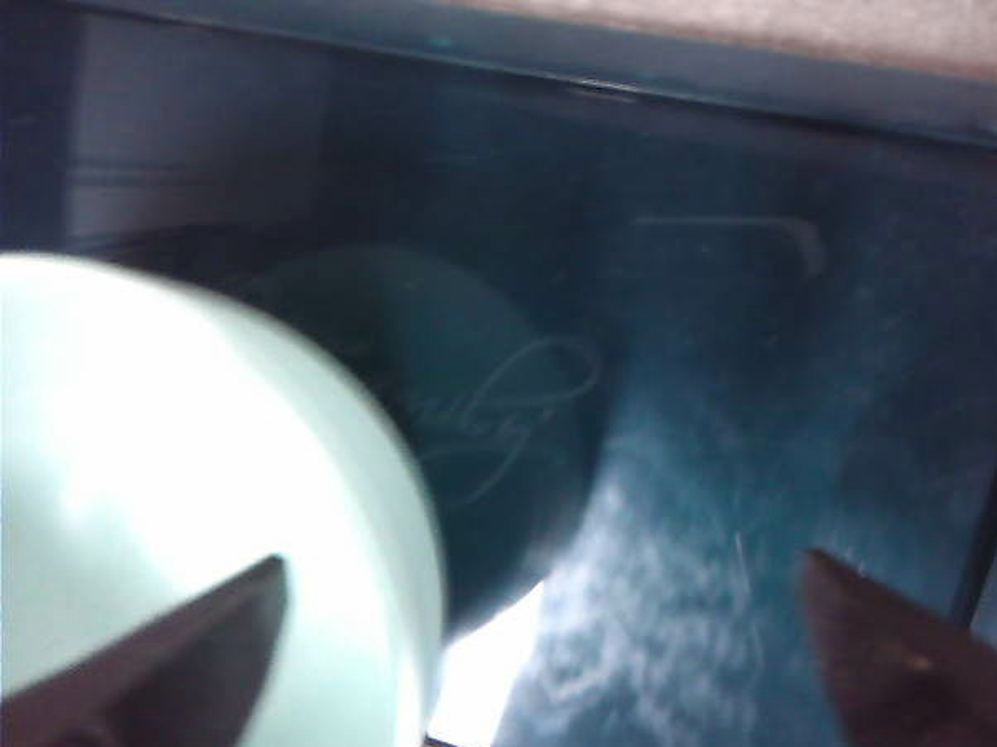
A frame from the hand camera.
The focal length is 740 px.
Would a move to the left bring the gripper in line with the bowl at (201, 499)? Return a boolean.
True
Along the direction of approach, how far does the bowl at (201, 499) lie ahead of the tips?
That'd be 4 cm.
